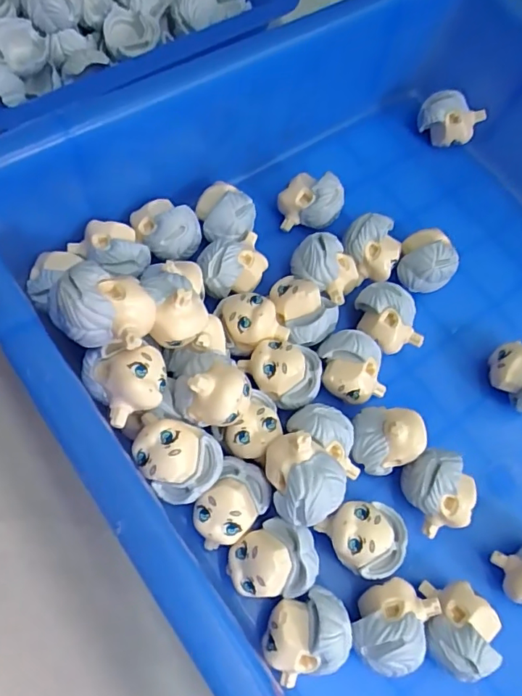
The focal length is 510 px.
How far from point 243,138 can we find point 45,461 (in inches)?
6.06

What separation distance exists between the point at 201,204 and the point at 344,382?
94 mm

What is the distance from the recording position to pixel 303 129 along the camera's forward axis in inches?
9.48

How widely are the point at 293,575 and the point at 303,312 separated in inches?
3.61

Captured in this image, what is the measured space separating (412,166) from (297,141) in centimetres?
6.0

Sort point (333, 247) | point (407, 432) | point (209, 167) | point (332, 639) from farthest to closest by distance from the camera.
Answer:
point (209, 167), point (333, 247), point (407, 432), point (332, 639)

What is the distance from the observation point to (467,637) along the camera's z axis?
0.515 ft

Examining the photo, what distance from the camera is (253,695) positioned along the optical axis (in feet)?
0.379

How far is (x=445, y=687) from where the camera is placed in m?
0.171

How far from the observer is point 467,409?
0.211 metres

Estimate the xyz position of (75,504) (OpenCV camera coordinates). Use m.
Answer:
(-0.064, 0.054, 0.177)

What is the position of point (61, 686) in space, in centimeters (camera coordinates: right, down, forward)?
(-6.3, 10.6, 16.1)

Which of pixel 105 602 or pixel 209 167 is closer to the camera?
pixel 105 602

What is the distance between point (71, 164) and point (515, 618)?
0.221 m

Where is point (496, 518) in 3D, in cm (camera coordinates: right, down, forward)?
(8.9, 6.4, 19.4)

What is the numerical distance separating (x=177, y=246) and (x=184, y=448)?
3.37 inches

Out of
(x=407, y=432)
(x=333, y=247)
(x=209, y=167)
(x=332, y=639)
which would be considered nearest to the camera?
(x=332, y=639)

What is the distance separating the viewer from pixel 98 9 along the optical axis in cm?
23.5

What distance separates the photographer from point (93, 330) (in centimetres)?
14.5

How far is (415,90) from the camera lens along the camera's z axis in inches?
10.56

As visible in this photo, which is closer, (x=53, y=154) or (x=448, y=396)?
(x=53, y=154)

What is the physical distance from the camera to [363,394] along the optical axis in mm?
191

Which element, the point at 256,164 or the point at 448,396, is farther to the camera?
the point at 256,164
